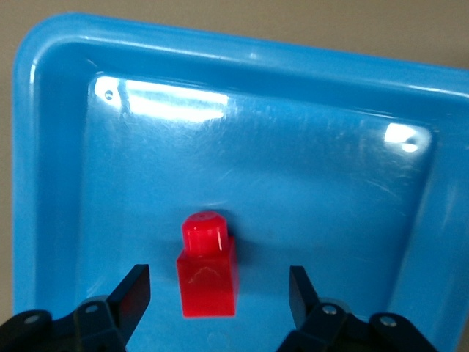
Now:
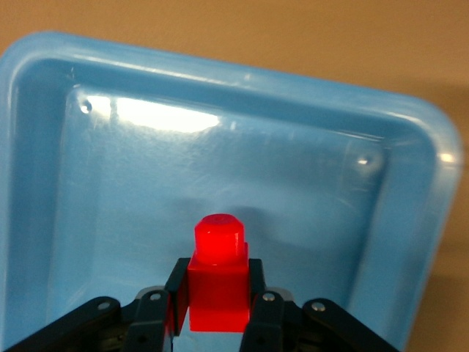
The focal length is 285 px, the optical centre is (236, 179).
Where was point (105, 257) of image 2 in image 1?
[133, 253]
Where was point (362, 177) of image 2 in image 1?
[406, 163]
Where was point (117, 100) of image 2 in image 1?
[142, 86]
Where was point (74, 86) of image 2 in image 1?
[97, 72]
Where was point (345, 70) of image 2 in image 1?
[390, 47]
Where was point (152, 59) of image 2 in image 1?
[183, 39]
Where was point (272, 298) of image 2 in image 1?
on the gripper
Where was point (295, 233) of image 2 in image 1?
[334, 224]
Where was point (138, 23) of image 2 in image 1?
[163, 2]
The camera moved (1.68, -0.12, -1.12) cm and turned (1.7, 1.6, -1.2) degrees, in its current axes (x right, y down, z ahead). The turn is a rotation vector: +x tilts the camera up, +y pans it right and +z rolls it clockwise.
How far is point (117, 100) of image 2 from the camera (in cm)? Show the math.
In image 1: (142, 86)
Lens distortion: small
With the camera's turn undone = (142, 86) rotated by (-1.7, -1.6, 1.2) degrees = (136, 92)
Disparity in x = 136 - 117 = 19 px
Pixels from centre = 136 - 236 = -100 px
Depth = (focal length * move right - pixels from centre * move ahead) / disparity = (285 * 1.68 - (-100) * (-1.12)) / 19 = (478.8 - 112) / 19 = 366.8 / 19 = 19.3 cm
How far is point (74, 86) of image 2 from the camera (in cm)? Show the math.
In image 1: (97, 72)
Lens distortion: small
With the camera's turn undone = (97, 72) rotated by (-1.7, -1.6, 1.2) degrees = (91, 77)
Disparity in x = 91 - 74 = 17 px
Pixels from centre = 91 - 236 = -145 px
Depth = (focal length * move right - pixels from centre * move ahead) / disparity = (285 * 1.68 - (-145) * (-1.12)) / 17 = (478.8 - 162.4) / 17 = 316.4 / 17 = 18.6 cm
